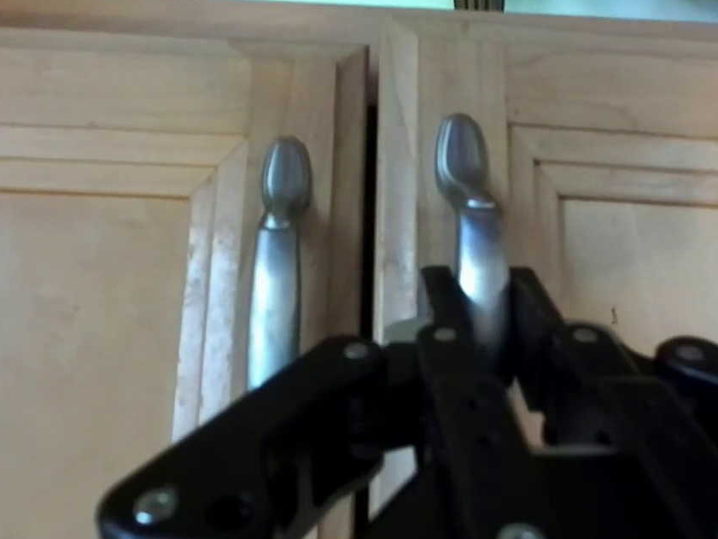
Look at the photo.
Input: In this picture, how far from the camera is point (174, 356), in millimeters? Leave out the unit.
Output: 200
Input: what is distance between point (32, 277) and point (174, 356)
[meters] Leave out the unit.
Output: 0.053
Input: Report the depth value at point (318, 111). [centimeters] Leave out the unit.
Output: 20.5
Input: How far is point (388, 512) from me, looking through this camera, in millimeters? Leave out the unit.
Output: 85
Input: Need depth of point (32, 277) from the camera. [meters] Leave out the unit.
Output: 0.203
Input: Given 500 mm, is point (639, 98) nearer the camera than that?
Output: yes
